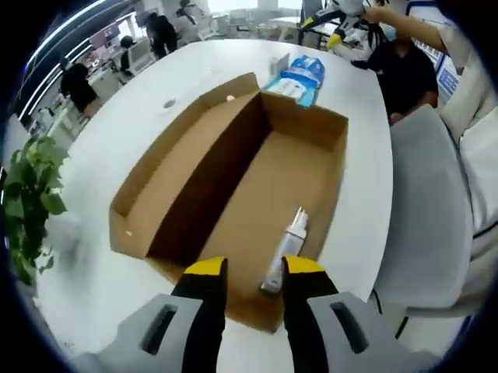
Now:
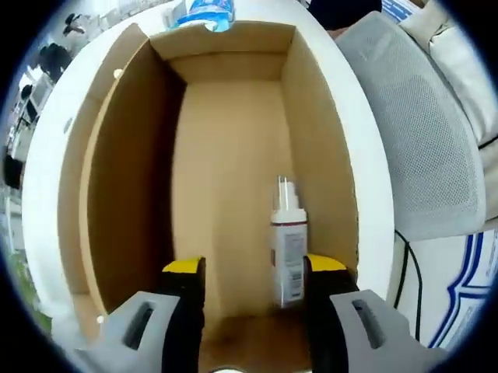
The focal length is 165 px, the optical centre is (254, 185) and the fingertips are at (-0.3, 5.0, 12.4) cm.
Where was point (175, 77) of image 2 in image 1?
[266, 122]
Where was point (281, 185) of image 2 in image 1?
[299, 213]
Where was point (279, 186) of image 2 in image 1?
[299, 213]
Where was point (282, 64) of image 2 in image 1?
[335, 142]
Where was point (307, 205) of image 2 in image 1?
[310, 231]
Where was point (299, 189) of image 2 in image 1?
[311, 222]
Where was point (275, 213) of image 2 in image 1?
[290, 226]
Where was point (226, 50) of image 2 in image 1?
[303, 120]
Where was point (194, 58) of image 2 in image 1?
[283, 117]
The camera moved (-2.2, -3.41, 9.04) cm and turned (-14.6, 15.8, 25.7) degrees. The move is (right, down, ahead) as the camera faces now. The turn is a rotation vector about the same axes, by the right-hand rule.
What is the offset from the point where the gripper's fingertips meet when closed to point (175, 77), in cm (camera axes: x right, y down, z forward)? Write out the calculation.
Match in image 1: (266, 122)
Lens distortion: too large to triangulate
Depth ≈ 15.6 cm
Right of the camera ≈ -10.0 cm
Down from the camera ≈ -13.6 cm
Offset = (right, down, depth) - fingertips = (-10.0, -13.6, 15.6) - (-0.3, 5.0, 12.4) = (-9.7, -18.6, 3.2) cm
Between the fingers? no
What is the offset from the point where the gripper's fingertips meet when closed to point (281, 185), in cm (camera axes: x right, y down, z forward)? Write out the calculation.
Match in image 1: (299, 213)
Lens distortion: too large to triangulate
Depth ≈ 13.8 cm
Right of the camera = (x - centre x) · depth / focal length = (281 - 254) · 13.8 / 165 = 2.3 cm
Down from the camera = (y - centre y) · depth / focal length = (185 - 185) · 13.8 / 165 = 0.0 cm
Offset = (right, down, depth) - fingertips = (2.3, 0.0, 13.8) - (-0.3, 5.0, 12.4) = (2.6, -5.0, 1.4) cm
Between the fingers? no
